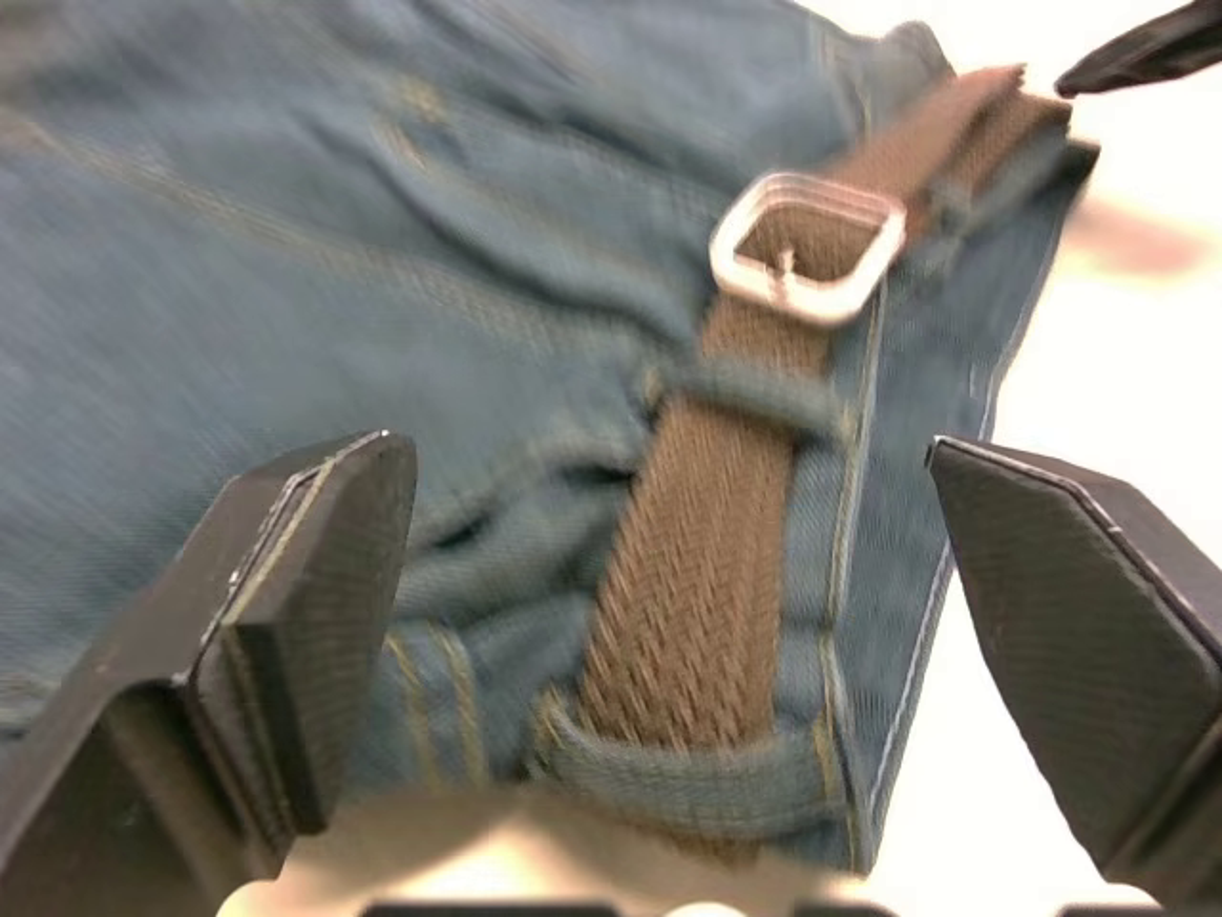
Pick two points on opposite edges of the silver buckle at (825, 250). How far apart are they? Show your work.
Real size ~ 4.9 cm
Opposite edges: (726, 214), (885, 273)
Size in pixels = sqrt((885 - 726)**2 + (273 - 214)**2) = 170 px
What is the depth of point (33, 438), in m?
0.162
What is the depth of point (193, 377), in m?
0.182
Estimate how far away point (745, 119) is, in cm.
28.3
